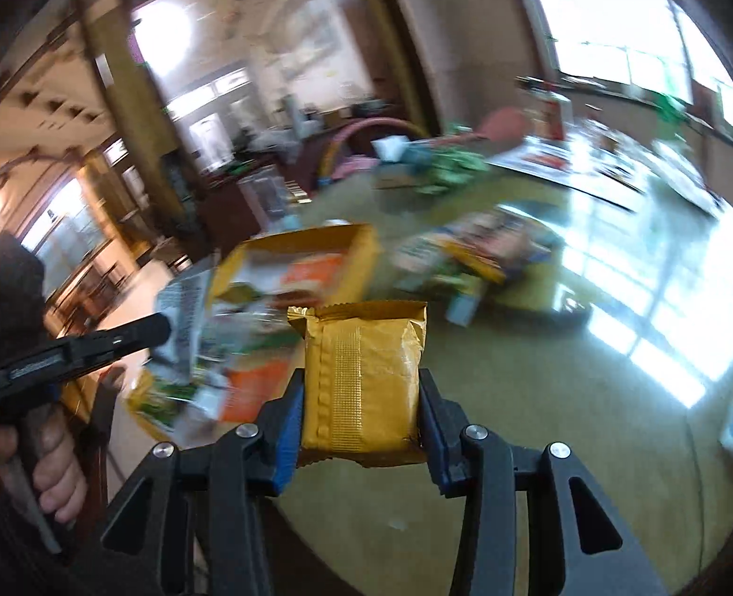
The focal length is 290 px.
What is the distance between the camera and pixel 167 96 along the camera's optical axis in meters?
0.872

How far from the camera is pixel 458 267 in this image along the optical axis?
0.897ft

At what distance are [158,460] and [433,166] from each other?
535 mm

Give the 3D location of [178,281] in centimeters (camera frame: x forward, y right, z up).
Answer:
(16.5, -12.6, 1.2)

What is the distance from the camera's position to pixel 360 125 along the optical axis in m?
1.344

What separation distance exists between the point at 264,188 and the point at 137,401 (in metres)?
0.494

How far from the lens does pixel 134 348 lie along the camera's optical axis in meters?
0.146

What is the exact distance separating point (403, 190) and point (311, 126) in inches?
43.93

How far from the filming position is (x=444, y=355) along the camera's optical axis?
0.868 feet

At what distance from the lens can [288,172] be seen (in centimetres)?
132.4

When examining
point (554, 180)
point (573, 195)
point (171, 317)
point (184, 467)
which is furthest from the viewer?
point (554, 180)

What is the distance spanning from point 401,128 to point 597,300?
5.143ft

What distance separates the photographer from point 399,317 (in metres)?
0.132

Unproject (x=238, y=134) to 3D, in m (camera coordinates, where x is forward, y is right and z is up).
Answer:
(1.242, -0.663, 0.864)

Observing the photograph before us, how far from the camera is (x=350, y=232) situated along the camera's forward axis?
36.6 centimetres

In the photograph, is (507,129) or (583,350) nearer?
(583,350)

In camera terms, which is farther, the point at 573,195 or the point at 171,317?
the point at 573,195

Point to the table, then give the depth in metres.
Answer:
[527, 418], 0.192 metres

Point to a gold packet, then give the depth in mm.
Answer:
(362,380), 105 mm
